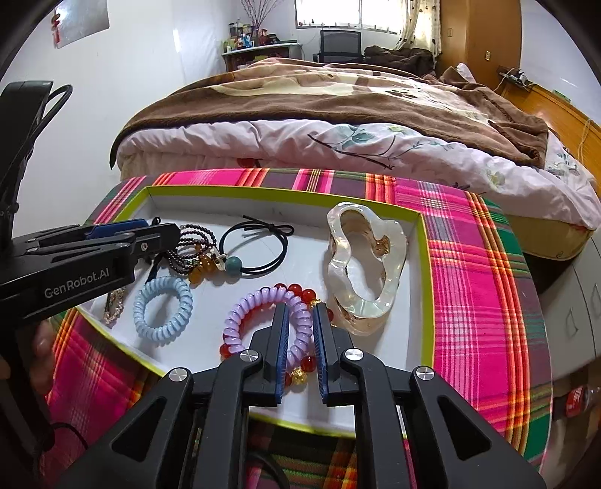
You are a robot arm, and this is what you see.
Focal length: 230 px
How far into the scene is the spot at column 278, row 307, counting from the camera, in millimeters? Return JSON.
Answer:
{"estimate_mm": 113}
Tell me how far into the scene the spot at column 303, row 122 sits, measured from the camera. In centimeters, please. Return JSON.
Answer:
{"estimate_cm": 47.1}
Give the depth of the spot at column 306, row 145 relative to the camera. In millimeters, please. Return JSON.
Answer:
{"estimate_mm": 458}
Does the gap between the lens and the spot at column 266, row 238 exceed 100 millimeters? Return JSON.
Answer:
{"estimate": true}
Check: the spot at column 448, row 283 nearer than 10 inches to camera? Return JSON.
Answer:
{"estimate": true}
